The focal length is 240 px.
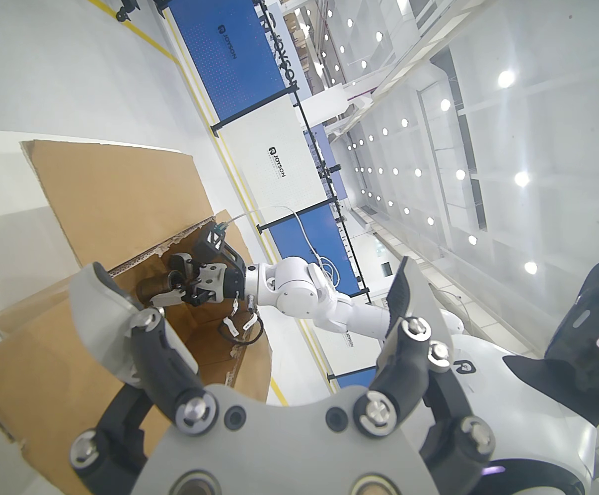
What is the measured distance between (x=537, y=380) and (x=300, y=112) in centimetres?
301.1

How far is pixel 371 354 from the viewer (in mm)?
3759

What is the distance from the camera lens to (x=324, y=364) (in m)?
3.700

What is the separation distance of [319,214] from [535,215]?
419.6cm

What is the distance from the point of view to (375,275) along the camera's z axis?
23.928 ft

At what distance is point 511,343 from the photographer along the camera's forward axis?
4.838m

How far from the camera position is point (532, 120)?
3.839 meters

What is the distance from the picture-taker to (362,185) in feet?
26.414

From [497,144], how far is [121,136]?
5923mm

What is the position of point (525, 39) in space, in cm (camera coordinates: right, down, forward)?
(355.9, -325.9, 344.6)

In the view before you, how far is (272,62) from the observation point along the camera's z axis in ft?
8.598

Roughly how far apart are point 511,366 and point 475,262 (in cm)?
676.1

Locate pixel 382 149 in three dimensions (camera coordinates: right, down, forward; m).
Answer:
(2.622, -3.086, 7.638)

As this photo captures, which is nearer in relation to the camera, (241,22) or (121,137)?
(121,137)

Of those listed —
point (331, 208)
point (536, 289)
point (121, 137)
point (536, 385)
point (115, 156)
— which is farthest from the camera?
point (536, 289)

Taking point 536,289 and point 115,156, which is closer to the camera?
point 115,156

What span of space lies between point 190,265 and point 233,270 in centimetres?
9.1

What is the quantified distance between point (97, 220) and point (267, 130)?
2999 mm

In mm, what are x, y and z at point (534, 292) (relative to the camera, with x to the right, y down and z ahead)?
(4685, 884, 4651)

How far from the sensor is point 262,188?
3.107 m

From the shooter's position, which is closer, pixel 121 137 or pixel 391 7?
pixel 121 137

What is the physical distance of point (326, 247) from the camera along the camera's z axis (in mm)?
3276

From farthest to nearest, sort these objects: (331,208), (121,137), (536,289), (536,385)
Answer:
(536,289) > (331,208) > (121,137) > (536,385)
